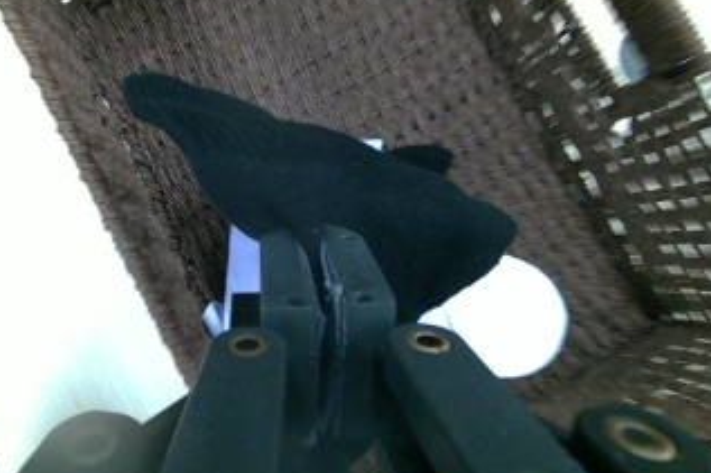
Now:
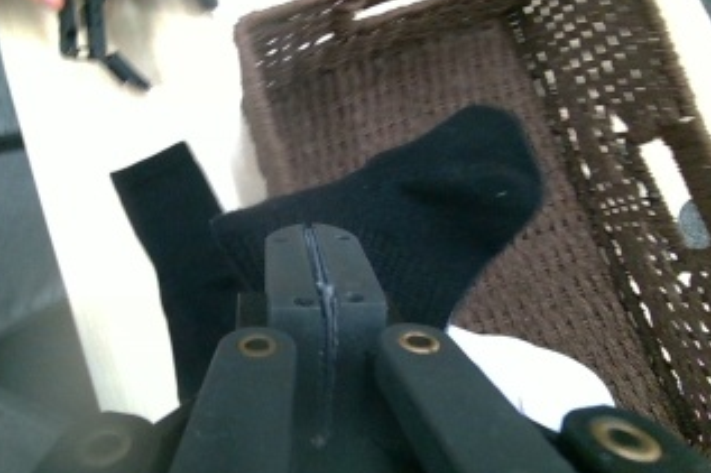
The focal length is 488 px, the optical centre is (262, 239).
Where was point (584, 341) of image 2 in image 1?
[518, 230]
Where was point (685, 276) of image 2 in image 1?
[622, 124]
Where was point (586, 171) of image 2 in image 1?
[497, 19]
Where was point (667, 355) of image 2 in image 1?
[619, 227]
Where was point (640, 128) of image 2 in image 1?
out of view
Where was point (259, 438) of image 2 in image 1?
on the gripper
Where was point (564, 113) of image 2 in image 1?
out of view
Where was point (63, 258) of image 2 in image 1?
out of view
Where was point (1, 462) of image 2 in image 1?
out of view
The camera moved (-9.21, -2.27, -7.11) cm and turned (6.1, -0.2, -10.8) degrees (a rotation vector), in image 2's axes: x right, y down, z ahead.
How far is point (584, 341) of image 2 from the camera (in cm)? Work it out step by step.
In image 1: (518, 230)
Lens distortion: small
Without the rotation = (518, 230) rotated by (-6.1, 0.2, 10.8) degrees = (515, 331)
Disparity in x = 515 - 584 = -69 px
Pixels from centre = 515 - 262 = 253 px
Depth = (focal length * move right - pixels from centre * move ahead) / disparity = (488 * (-9.21) - 253 * (-7.11)) / (-69) = (-4494.48 - (-1798.83)) / (-69) = -2695.65 / (-69) = 39.1 cm
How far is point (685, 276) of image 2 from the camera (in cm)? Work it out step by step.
In image 1: (622, 124)
Lens distortion: small
Without the rotation = (622, 124) rotated by (-6.1, 0.2, 10.8) degrees = (631, 246)
Disparity in x = 631 - 685 = -54 px
Pixels from centre = 631 - 262 = 369 px
Depth = (focal length * move right - pixels from centre * move ahead) / disparity = (488 * (-9.21) - 369 * (-7.11)) / (-54) = (-4494.48 - (-2623.59)) / (-54) = -1870.89 / (-54) = 34.6 cm
